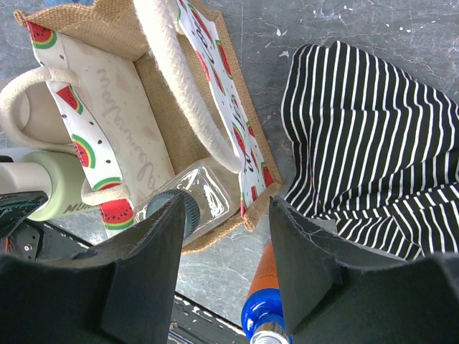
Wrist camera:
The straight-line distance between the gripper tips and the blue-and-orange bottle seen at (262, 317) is 126 mm.
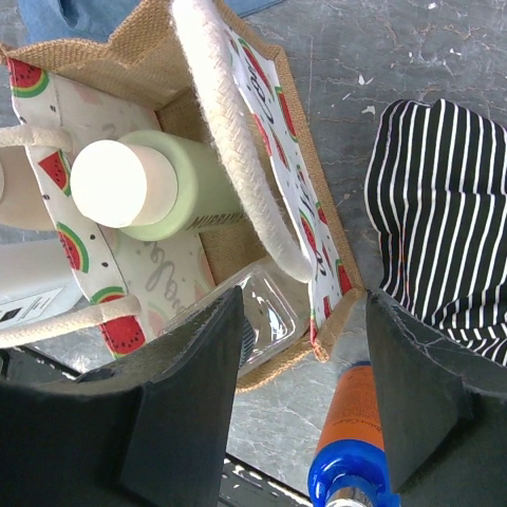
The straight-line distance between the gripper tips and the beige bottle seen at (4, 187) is 226 mm.
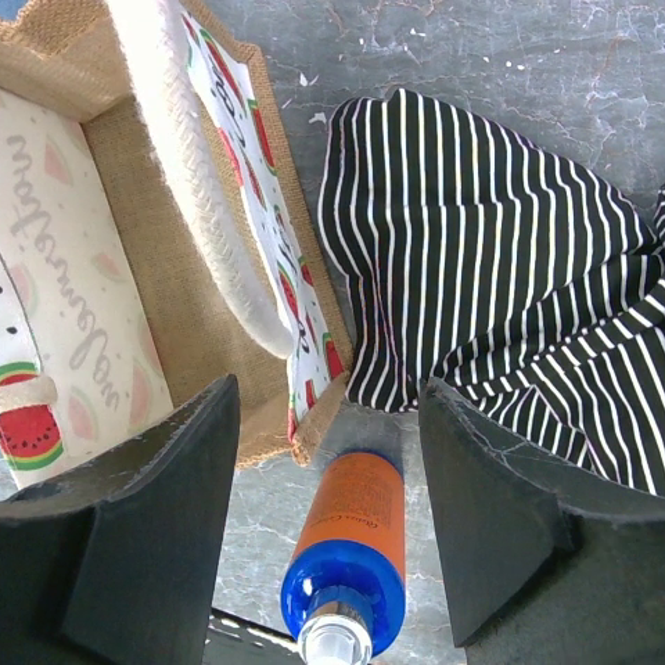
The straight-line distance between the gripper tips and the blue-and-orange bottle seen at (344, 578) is 122 mm.
